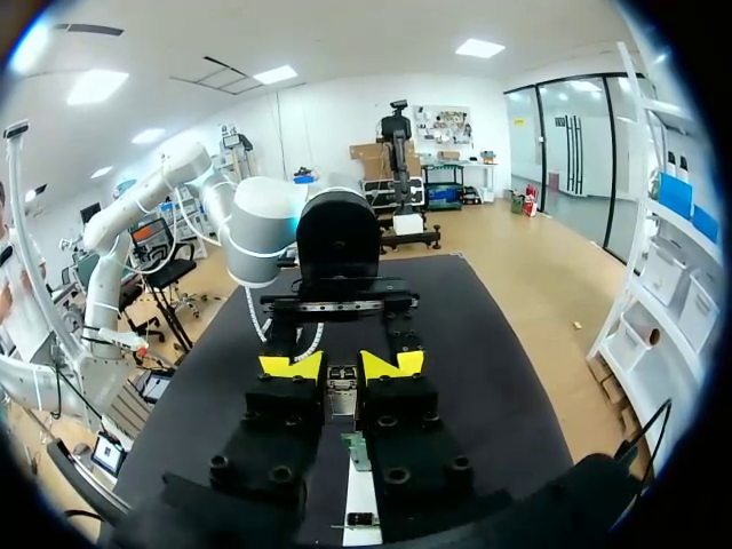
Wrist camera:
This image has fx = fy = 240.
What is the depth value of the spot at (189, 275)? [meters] Roughly 2.754 m.
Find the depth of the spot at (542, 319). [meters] About 1.237 m from the camera.
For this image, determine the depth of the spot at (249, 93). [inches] Close to 121.5 in.
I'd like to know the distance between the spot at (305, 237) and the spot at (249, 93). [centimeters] Looks like 446.3 cm.
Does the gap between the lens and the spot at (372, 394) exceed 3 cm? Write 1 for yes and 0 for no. 1
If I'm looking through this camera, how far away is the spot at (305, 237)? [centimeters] Roughly 18.8 cm from the viewpoint.
